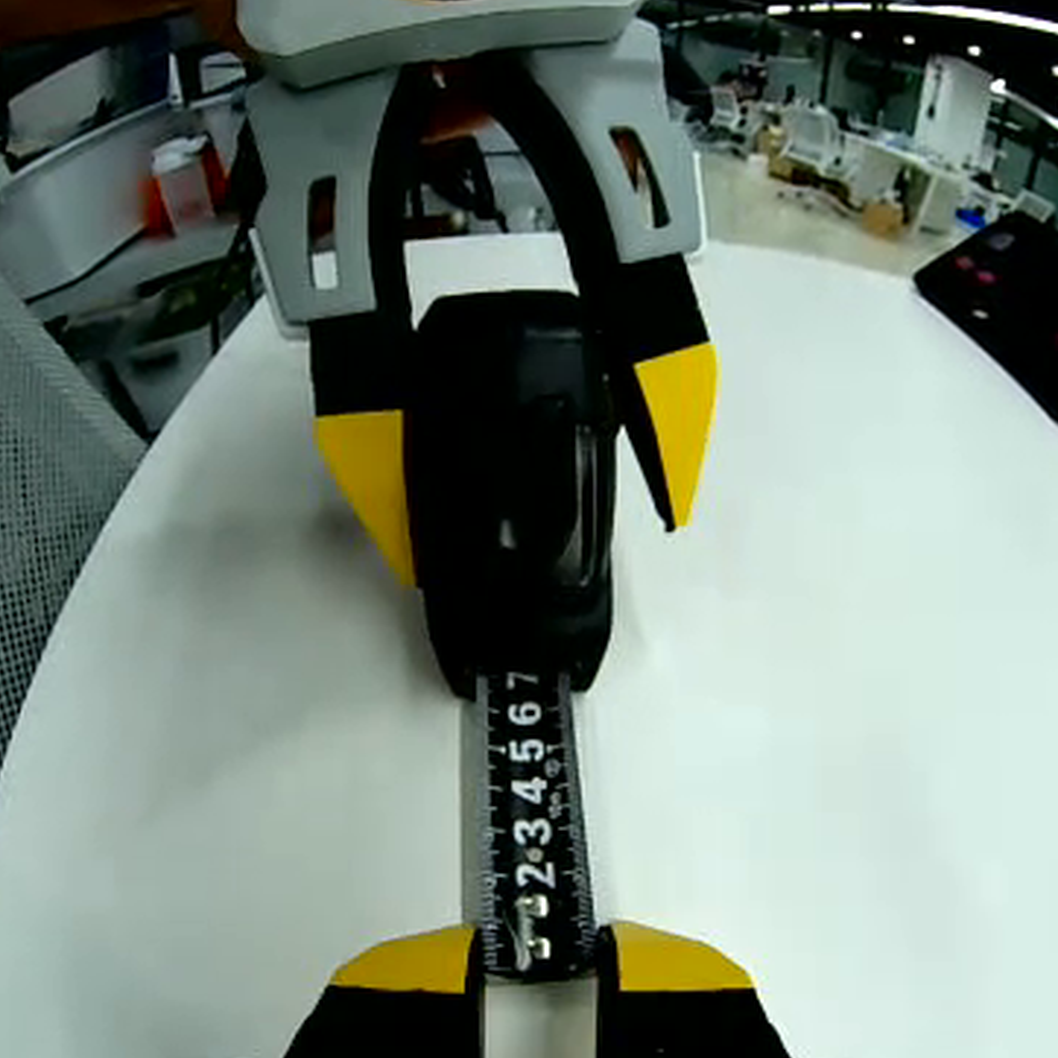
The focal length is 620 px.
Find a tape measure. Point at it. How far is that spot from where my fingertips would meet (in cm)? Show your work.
Where the fingertips would meet: at (562, 902), depth ≈ 12.5 cm
Tape measure: at (539, 927), depth ≈ 11.4 cm
Ahead = object depth - fingertip depth = 11.4 - 12.5 = -1.1 cm
Right of the fingertips ≈ -0.5 cm
Down from the fingertips ≈ 0.0 cm
Total distance = √(ahead² + right² + down²) = √((-1.1)² + (-0.5)² + 0.0²) = 1.2 cm
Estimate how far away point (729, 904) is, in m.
0.127
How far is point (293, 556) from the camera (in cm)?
19.1
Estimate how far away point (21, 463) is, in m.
0.196
